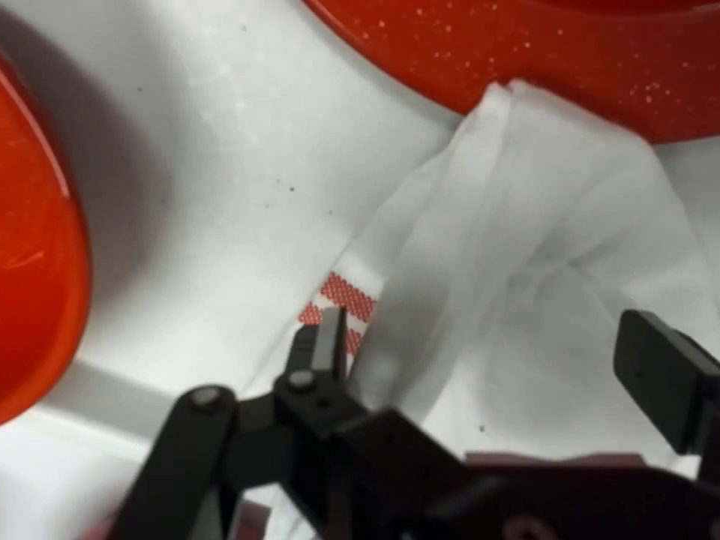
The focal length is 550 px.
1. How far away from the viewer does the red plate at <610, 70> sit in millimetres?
approx. 159 mm
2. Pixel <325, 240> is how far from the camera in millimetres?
approx. 205 mm
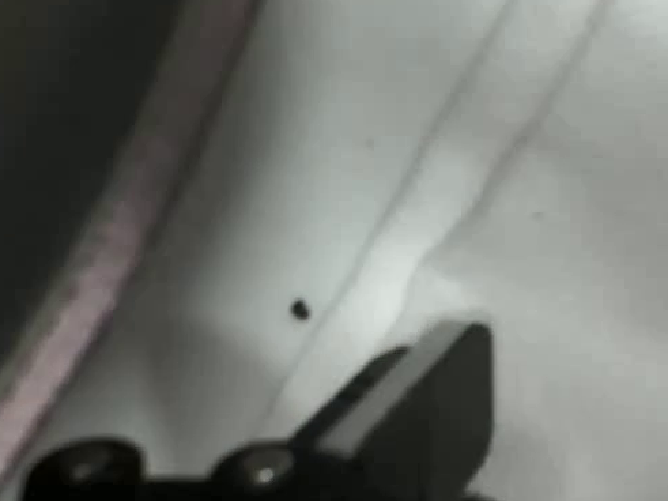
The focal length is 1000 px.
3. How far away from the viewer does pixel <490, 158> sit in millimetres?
approx. 154 mm
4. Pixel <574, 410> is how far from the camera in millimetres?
approx. 151 mm
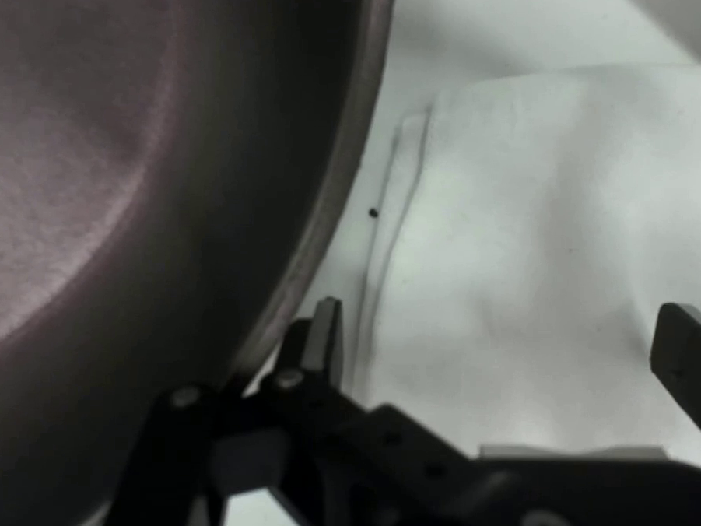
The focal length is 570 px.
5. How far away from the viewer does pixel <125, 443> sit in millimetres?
approx. 135 mm
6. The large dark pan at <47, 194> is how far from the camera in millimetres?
approx. 159 mm
